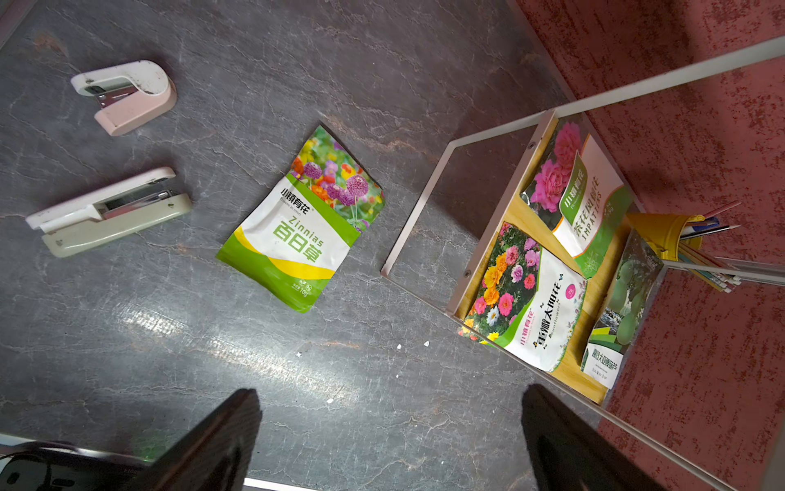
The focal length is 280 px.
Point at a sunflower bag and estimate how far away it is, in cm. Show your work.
Position in the image: (287, 246)
Edge pixels: (261, 284), (356, 161)
Apparent size = √((356 − 261)² + (284 − 161)²) = 155 px
Physical size ≈ 17.3 cm
Distance from the camera = focal length × physical size / apparent size = 280 × 17.3 / 155 = 31.3 cm
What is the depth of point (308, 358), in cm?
35.2
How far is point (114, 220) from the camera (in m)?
0.235
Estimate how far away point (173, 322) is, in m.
0.287
